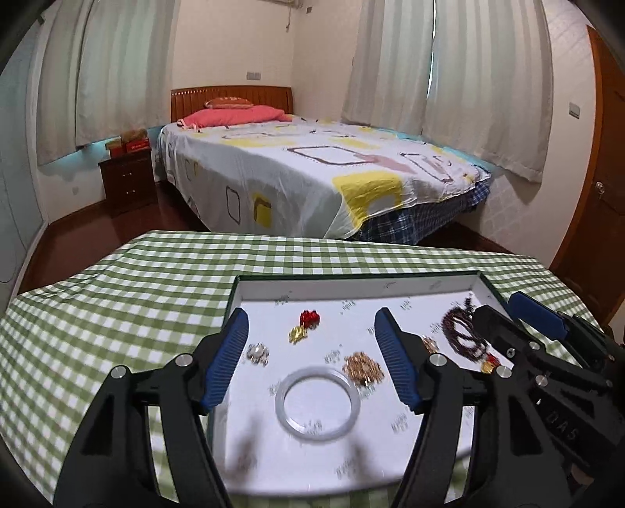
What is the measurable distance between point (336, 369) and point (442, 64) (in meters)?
1.899

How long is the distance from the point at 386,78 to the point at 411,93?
248mm

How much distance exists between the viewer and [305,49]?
1989 millimetres

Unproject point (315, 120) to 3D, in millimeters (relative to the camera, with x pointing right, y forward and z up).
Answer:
(25, 2215, 1361)

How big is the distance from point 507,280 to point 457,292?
17.4 cm

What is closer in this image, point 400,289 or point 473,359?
point 473,359

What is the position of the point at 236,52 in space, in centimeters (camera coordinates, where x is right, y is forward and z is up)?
(-78.1, 175.0, 206.4)

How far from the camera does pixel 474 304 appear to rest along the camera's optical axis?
0.918 feet

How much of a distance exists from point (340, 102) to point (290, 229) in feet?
6.694

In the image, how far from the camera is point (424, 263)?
15.31 inches

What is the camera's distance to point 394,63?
1.345m

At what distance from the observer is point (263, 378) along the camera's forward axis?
0.625 ft

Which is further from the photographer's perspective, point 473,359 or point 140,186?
point 140,186

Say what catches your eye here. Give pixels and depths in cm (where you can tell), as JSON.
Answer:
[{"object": "green checked tablecloth", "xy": [116, 296], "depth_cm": 24.5}, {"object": "bed", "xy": [312, 172], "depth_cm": 47.4}, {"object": "white box tray", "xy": [351, 281], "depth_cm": 27.2}, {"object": "pearl brooch", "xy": [257, 353], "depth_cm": 21.1}, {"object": "pale bangle", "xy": [317, 403]}, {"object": "nightstand", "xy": [127, 183], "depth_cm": 143.0}]

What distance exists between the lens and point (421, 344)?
0.083 meters

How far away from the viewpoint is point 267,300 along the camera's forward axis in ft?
0.888

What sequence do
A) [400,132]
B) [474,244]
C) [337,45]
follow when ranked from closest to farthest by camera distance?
[474,244] → [400,132] → [337,45]

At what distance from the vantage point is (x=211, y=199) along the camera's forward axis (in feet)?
2.888
